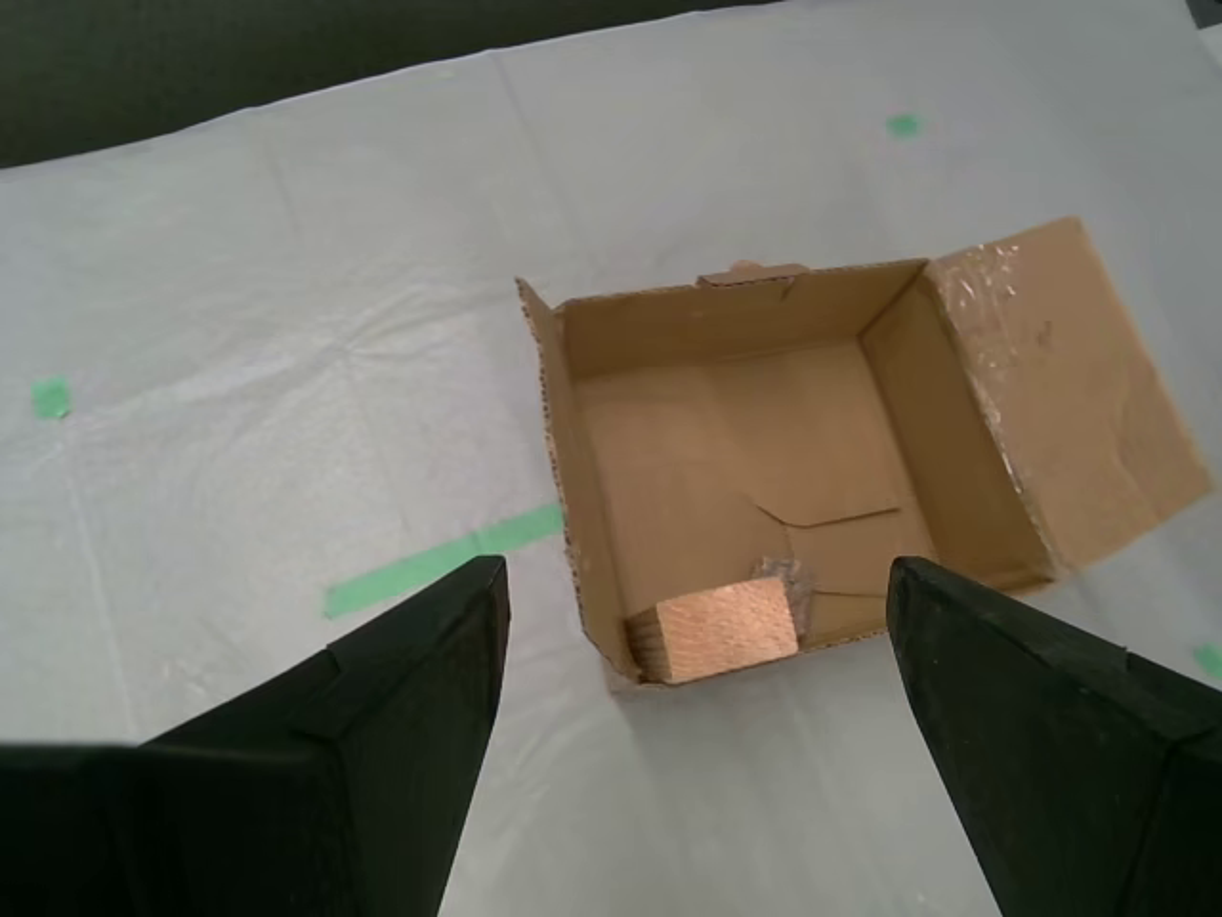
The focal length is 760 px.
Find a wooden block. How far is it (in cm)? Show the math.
Location: (728, 629)
Edges: (701, 593), (720, 671)
Size in the image = sqrt((720 - 701)^2 + (671 - 593)^2) = 80 px
True size: about 3.5 cm
Distance = focal length * true size / size in the image = 760 * 3.5 / 80 = 33.2 cm
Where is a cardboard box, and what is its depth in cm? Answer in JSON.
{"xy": [965, 411], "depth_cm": 43.2}
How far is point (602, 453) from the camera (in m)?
0.484
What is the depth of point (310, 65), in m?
0.710
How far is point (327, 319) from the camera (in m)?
0.495
